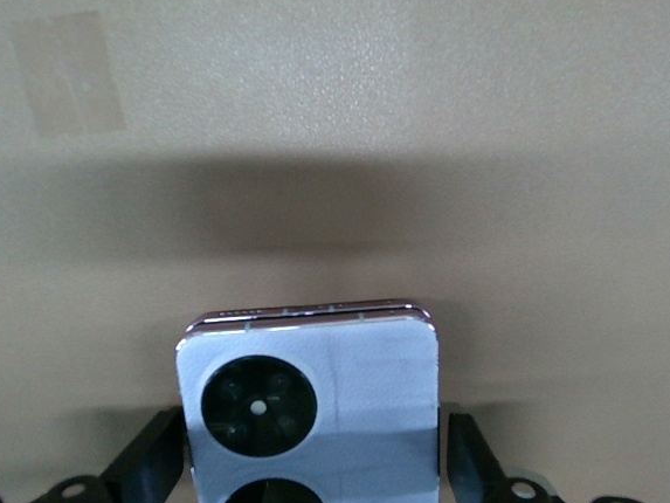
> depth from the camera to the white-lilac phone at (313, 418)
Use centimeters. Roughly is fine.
About 13 centimeters
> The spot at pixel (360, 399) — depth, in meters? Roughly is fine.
About 0.13 meters
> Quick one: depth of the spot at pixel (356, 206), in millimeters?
About 131 millimeters
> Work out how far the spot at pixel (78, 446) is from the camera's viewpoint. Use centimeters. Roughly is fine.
About 14 centimeters
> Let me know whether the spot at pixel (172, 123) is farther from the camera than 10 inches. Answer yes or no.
No
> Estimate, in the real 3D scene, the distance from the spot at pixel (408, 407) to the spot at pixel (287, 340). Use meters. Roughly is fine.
About 0.04 meters
